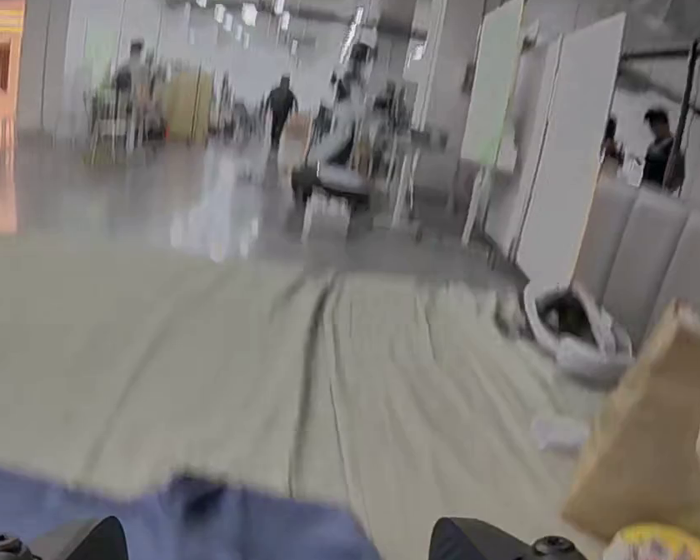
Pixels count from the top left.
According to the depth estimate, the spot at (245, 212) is 3.81 m from the camera.
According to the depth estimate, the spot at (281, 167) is 5.71 m from the camera.
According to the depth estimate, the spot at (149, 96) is 5.80 m from the camera.
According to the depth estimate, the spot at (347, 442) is 0.51 m from the camera.
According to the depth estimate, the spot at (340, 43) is 6.66 m from the camera.
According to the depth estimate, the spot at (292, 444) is 0.48 m from the camera.
